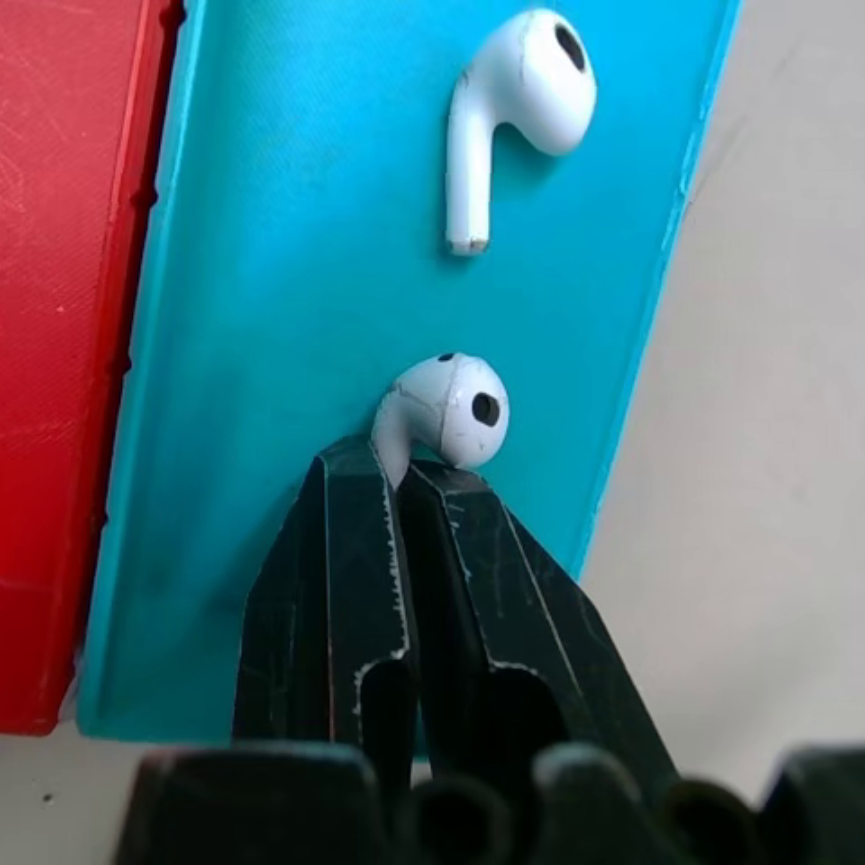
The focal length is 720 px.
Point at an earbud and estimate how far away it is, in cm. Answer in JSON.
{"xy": [447, 404], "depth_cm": 8.7}
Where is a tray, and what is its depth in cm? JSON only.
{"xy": [300, 274], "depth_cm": 9.4}
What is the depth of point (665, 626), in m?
0.128
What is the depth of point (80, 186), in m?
0.087
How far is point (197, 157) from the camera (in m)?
0.085
